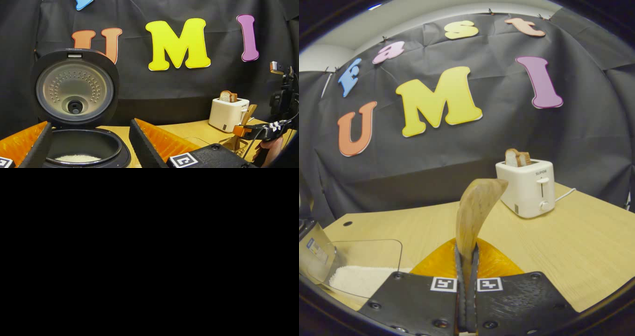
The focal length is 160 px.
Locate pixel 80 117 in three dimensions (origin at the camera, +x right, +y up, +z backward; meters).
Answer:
(-0.173, -0.106, -0.382)

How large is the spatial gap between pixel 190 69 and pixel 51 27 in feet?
2.922

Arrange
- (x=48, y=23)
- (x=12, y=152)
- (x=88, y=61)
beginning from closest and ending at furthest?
(x=12, y=152) < (x=88, y=61) < (x=48, y=23)

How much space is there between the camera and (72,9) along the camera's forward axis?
82.0 centimetres

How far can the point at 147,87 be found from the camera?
81.5 cm

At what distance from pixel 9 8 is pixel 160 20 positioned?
922 millimetres

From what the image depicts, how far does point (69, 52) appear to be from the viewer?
287mm

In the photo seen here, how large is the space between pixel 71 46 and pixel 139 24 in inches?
17.45

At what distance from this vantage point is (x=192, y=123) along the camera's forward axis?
32.48 inches

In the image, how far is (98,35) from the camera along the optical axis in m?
0.828

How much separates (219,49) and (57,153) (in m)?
0.840

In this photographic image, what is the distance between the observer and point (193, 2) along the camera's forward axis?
2.438 feet

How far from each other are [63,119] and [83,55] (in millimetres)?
205

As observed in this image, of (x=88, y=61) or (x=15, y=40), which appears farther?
(x=15, y=40)

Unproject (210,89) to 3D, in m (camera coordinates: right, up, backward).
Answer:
(0.324, -0.045, -0.791)

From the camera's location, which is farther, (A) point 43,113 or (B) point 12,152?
(A) point 43,113

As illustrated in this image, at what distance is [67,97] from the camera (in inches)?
13.96

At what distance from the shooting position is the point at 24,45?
71.8 centimetres

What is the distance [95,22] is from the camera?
823 mm

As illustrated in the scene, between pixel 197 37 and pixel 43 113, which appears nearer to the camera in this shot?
pixel 43 113

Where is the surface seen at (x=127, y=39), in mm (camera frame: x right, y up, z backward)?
(-114, 270, -815)

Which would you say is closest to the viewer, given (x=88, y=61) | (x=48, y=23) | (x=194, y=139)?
(x=88, y=61)

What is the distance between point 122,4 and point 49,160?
89.9cm
